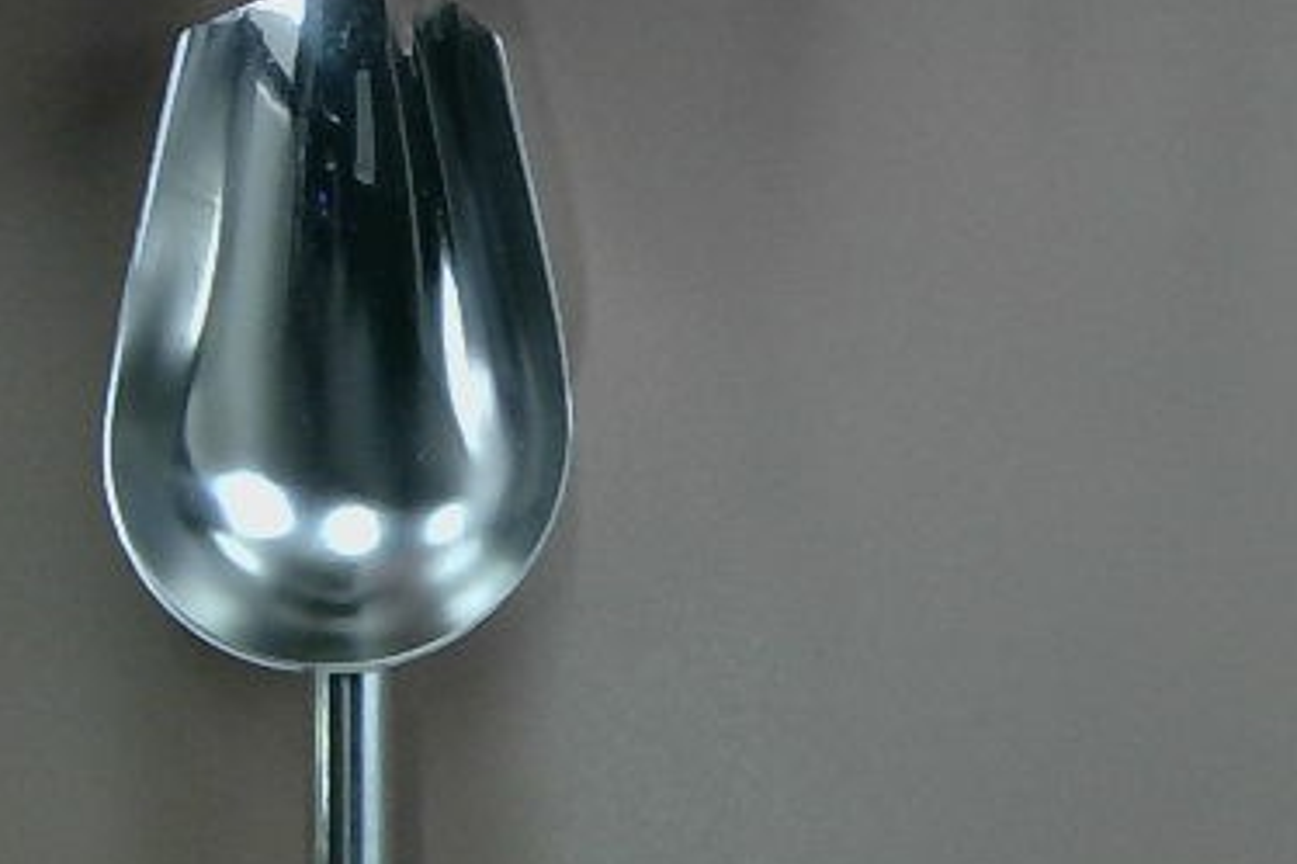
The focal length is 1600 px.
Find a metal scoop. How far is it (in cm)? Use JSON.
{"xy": [341, 376], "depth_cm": 34.0}
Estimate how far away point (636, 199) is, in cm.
37.0
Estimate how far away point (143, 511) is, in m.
0.331
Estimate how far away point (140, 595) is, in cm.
37.5
